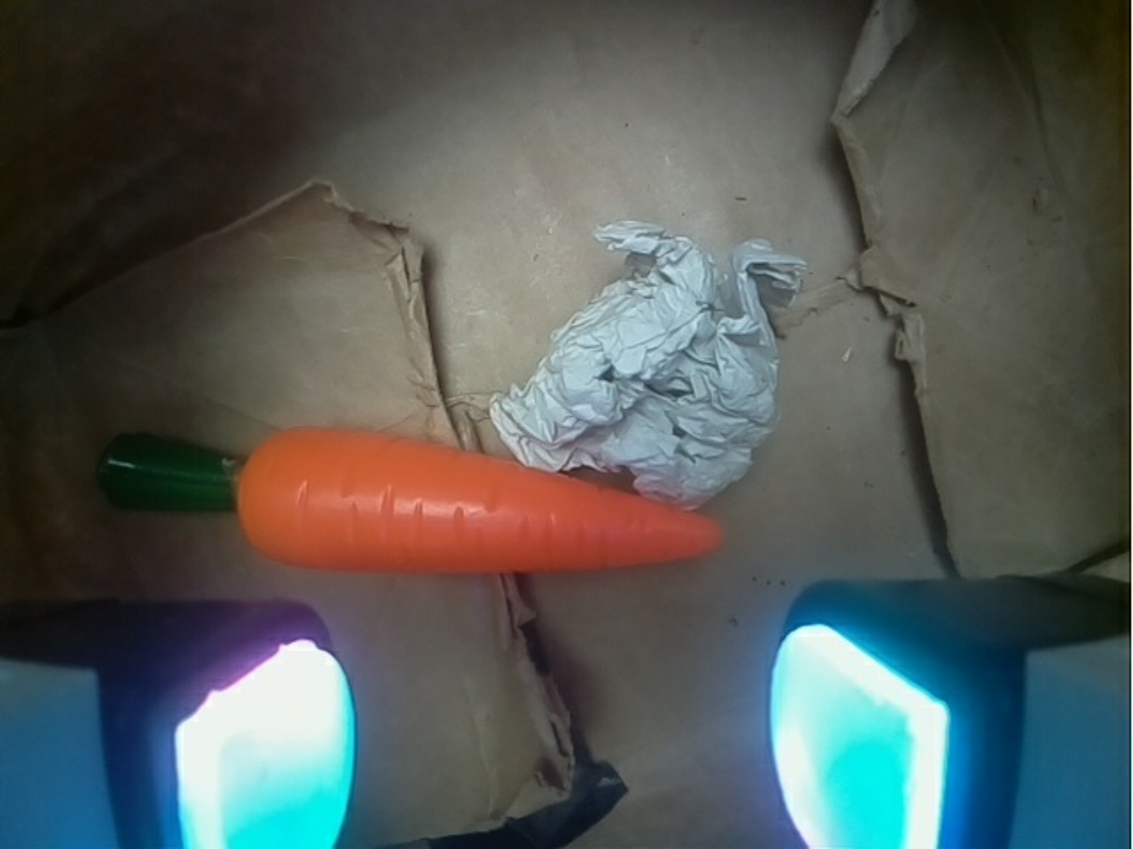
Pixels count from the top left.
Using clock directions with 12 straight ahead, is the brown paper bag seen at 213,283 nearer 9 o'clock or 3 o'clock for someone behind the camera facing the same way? 9 o'clock
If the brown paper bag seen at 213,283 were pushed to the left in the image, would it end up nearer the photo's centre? no
